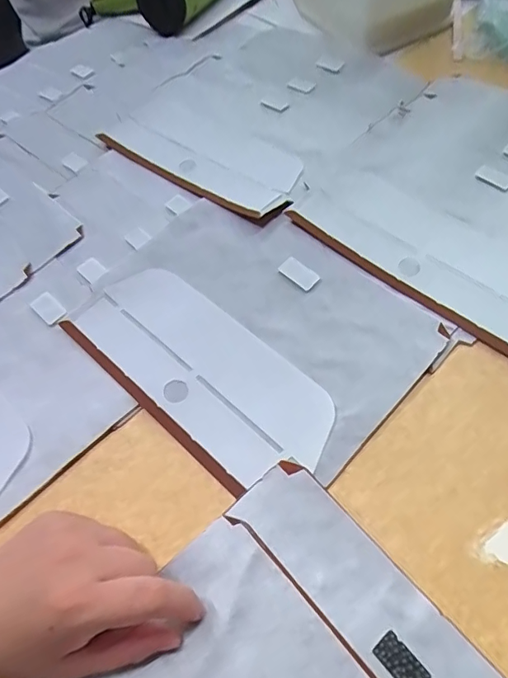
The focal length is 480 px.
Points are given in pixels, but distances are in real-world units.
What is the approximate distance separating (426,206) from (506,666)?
0.349 meters

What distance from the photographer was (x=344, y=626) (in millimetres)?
278

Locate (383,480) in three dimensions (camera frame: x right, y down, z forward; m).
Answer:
(0.086, 0.093, 0.319)

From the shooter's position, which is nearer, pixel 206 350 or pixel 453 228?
pixel 206 350

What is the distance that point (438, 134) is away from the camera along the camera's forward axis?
49.5 centimetres

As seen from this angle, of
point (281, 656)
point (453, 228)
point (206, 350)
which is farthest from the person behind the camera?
point (453, 228)

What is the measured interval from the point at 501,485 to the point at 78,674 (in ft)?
0.899

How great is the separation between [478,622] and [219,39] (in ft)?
2.424

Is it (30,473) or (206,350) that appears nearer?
(30,473)

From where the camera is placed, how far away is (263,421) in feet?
1.141

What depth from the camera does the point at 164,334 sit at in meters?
0.383

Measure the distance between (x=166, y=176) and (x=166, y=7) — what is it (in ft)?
1.159

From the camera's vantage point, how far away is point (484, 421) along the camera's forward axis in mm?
339

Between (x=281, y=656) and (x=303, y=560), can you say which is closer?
(x=281, y=656)

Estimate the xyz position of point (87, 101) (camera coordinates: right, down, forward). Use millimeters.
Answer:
(-213, -305, 621)

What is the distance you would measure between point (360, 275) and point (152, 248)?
18.4 cm

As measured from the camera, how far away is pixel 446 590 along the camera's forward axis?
28.4cm

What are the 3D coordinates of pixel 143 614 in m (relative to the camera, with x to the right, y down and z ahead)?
(-0.057, 0.142, 0.250)

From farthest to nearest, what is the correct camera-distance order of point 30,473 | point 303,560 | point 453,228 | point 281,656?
1. point 453,228
2. point 30,473
3. point 303,560
4. point 281,656

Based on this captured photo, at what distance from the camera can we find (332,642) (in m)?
0.274

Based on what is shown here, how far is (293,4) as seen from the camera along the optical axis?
699 mm

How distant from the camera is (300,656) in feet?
0.888

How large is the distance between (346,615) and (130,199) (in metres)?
0.393
